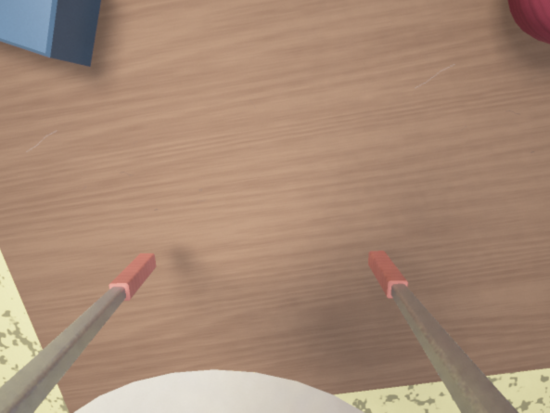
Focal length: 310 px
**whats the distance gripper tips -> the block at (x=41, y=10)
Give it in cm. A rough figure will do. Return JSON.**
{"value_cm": 14}

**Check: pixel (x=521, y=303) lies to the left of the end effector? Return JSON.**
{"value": false}

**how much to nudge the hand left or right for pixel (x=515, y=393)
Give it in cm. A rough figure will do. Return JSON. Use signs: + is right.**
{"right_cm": 17}

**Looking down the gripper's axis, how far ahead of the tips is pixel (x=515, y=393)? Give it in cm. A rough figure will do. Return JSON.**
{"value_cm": 3}

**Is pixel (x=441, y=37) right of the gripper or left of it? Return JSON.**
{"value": "right"}

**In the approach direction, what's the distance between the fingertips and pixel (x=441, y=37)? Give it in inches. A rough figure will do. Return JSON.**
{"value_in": 1}

